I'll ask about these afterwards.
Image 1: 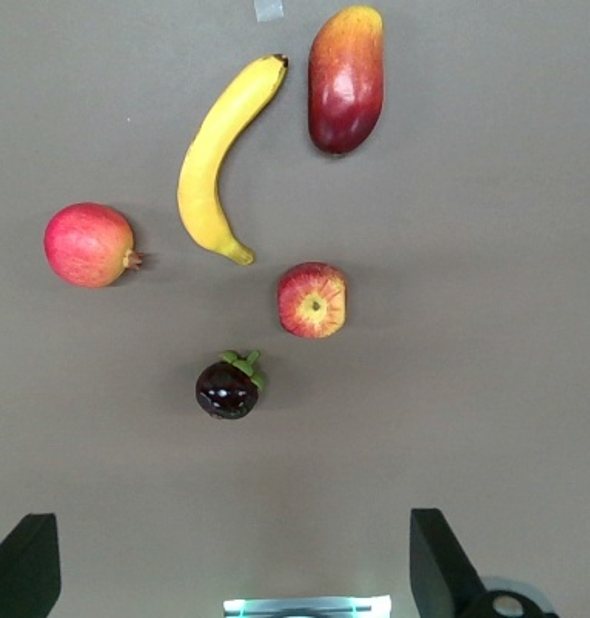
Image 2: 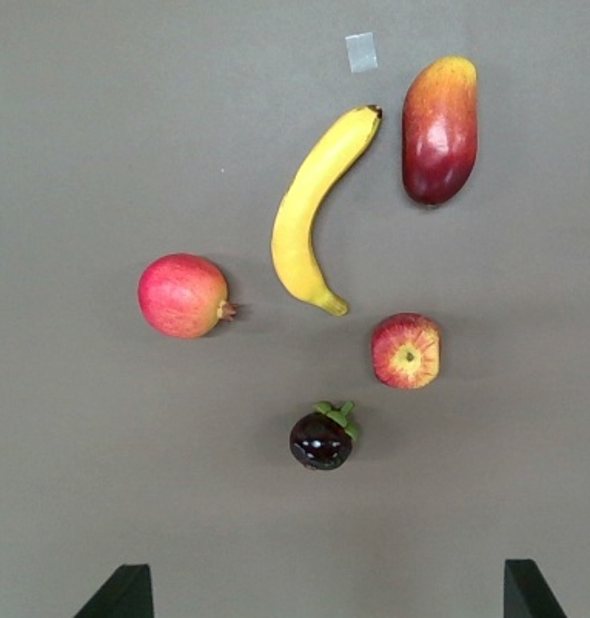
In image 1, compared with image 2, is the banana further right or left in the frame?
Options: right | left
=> left
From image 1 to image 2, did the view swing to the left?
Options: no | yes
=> yes
